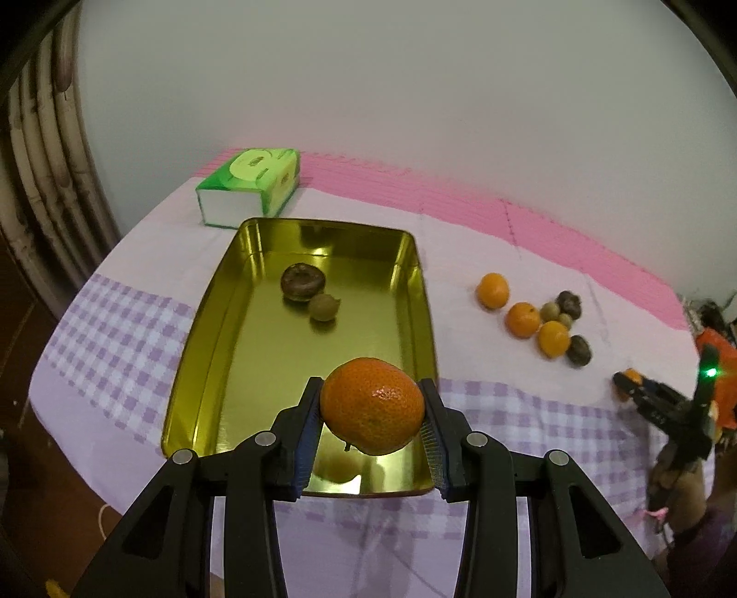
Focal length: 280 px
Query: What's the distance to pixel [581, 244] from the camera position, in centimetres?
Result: 44.5 cm.
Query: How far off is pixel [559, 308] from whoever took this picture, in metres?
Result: 0.309 m.
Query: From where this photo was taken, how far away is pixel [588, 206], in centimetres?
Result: 42.1 cm.
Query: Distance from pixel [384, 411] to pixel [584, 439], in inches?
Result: 10.7 in.
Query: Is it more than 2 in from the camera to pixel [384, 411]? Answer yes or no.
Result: Yes.
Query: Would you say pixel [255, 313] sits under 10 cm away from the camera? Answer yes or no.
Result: No.
